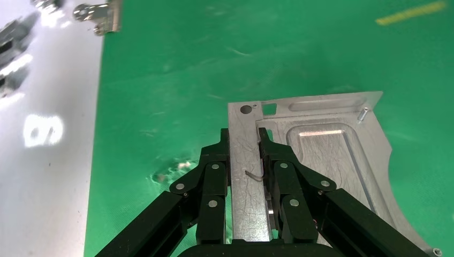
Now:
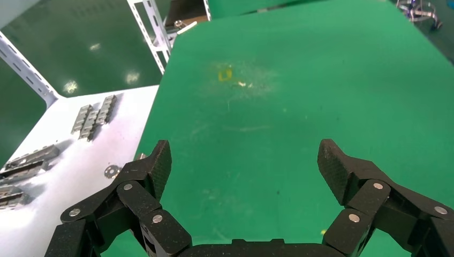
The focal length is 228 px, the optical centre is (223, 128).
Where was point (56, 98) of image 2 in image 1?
out of view
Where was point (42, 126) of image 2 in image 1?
out of view
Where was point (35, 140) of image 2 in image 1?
out of view
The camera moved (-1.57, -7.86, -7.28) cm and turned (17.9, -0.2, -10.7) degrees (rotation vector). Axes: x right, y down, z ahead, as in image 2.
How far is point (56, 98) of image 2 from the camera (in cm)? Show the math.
In image 1: out of view, so can't triangulate
Depth ≈ 81.0 cm
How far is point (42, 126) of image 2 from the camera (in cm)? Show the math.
In image 1: out of view, so can't triangulate
Depth ≈ 70.3 cm
